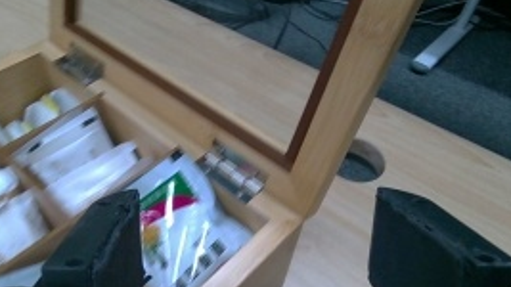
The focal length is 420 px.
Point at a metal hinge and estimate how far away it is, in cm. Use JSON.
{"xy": [222, 163], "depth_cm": 22.7}
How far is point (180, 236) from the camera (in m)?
0.22
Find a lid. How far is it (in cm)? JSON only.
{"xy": [280, 110], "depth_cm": 37.3}
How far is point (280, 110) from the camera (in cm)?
37.3
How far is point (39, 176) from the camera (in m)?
0.24
